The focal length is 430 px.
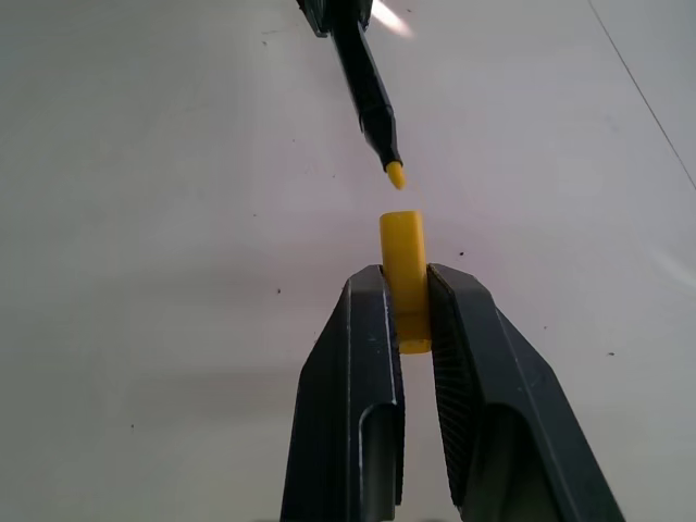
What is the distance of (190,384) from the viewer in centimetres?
13.2

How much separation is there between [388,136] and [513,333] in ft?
0.225

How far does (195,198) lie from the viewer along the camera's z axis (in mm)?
166

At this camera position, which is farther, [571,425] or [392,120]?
[392,120]

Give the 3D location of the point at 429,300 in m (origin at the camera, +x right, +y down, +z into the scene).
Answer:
(0.019, 0.009, 0.091)

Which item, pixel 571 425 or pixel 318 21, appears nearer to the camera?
pixel 571 425

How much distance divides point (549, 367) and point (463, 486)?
0.076 feet

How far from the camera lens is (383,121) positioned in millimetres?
122

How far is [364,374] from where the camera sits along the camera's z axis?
0.062 metres

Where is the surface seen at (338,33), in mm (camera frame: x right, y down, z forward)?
(-1, -78, 145)

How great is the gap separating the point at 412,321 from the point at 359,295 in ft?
0.061

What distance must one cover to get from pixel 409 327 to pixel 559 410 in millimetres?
35

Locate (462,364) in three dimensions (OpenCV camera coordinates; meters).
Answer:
(0.018, 0.016, 0.065)

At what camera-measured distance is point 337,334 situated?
70 millimetres

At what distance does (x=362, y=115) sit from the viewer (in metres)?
0.126

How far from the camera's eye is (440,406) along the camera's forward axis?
8.0 cm

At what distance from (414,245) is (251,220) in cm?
8.9

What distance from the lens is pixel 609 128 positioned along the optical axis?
0.251 meters

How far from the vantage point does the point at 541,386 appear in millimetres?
62

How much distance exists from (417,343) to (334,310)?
24 mm
